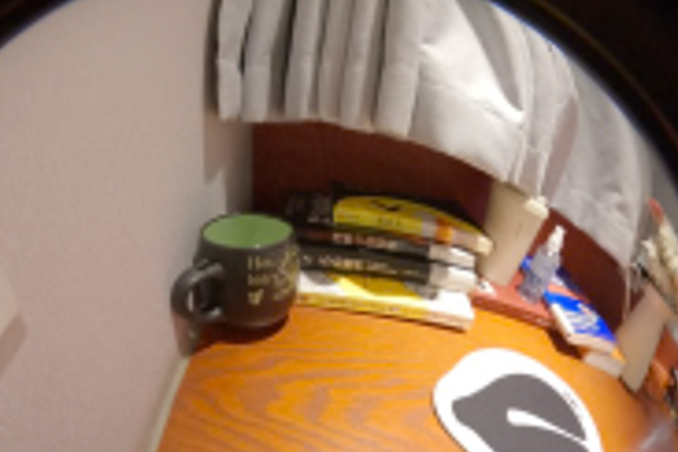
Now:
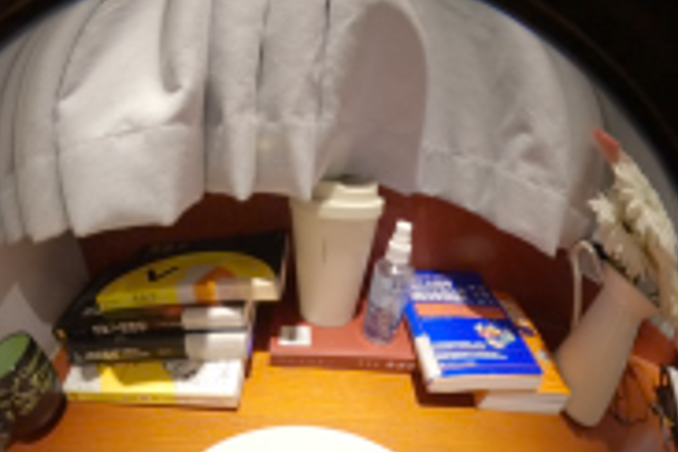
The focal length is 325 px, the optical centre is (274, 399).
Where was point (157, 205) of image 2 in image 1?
[503, 168]
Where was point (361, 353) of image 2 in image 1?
[524, 307]
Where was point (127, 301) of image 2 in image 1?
[371, 221]
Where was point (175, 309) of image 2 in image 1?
[419, 239]
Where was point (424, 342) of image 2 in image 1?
[557, 309]
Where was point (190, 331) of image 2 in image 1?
[433, 261]
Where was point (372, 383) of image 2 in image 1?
[530, 331]
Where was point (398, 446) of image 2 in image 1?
[557, 374]
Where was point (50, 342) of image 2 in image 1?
hidden
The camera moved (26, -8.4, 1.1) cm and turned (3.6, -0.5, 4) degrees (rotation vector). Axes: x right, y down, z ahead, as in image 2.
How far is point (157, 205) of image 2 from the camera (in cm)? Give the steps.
In image 1: (503, 168)
Lens distortion: too large to triangulate
Depth by eye ~ 16.5 cm
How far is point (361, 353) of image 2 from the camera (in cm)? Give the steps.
In image 1: (524, 307)
Lens distortion: too large to triangulate
Depth by eye ~ 33.7 cm
